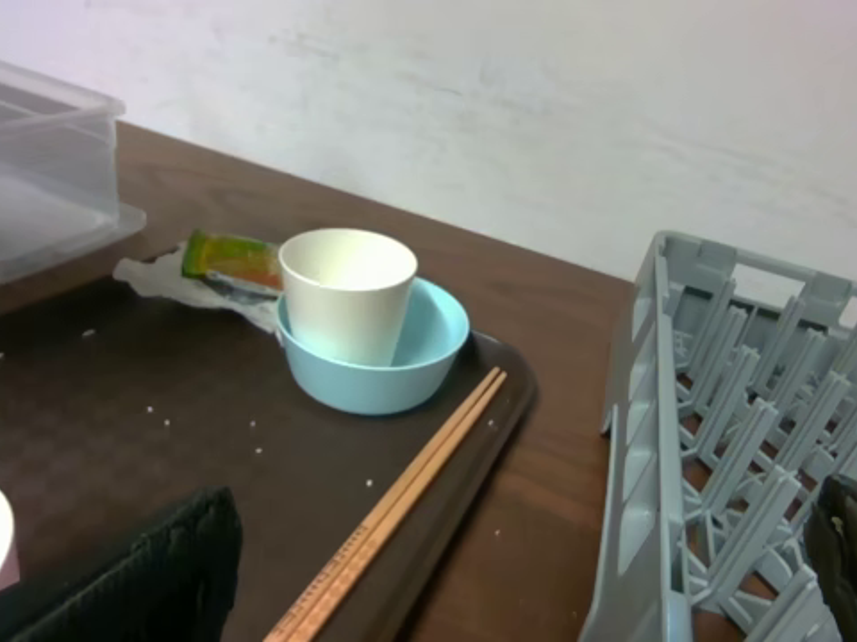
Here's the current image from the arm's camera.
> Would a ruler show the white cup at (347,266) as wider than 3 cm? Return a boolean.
true
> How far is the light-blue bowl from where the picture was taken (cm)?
around 32.9 cm
